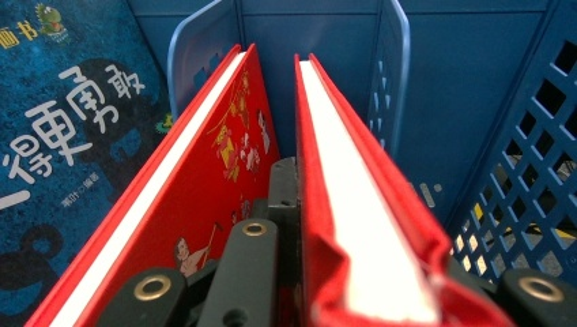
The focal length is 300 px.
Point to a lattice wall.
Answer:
(531, 169)

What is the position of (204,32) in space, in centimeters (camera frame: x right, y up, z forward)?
(-3.7, 5.8, 13.0)

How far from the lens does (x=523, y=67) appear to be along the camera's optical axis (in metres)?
0.161

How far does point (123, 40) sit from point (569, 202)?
0.240m

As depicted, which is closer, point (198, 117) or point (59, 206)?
point (198, 117)

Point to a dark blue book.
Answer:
[67,136]

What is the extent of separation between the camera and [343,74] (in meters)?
0.183

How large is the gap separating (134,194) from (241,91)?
8.2 cm

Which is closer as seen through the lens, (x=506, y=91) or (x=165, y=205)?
(x=165, y=205)

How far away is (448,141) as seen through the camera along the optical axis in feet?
0.661

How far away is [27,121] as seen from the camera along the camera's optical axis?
12.5 cm

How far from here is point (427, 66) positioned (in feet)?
0.562

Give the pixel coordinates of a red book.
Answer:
[347,184]

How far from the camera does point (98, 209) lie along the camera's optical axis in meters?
0.155

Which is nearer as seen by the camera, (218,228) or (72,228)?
(218,228)

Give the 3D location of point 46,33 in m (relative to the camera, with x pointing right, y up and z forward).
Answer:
(-0.110, 0.059, 0.134)

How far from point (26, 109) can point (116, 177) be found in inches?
2.09

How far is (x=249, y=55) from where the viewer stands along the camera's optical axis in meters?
0.157

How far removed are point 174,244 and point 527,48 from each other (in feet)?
0.646

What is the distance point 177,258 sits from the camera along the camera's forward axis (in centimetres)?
8.4
